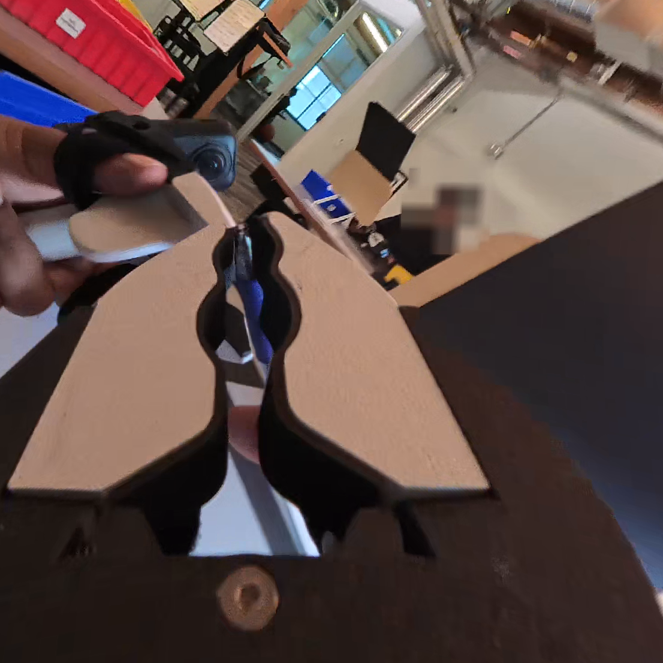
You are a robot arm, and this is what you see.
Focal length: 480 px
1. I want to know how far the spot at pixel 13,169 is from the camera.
0.18 meters.
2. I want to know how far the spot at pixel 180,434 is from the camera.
0.07 meters.
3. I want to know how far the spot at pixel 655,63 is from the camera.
3.07 meters.
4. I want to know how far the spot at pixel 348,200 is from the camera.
2.33 meters.
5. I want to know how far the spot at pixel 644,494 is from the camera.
0.45 meters.
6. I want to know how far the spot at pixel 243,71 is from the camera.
3.53 meters.
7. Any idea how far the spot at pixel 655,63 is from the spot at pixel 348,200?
2.21 meters.
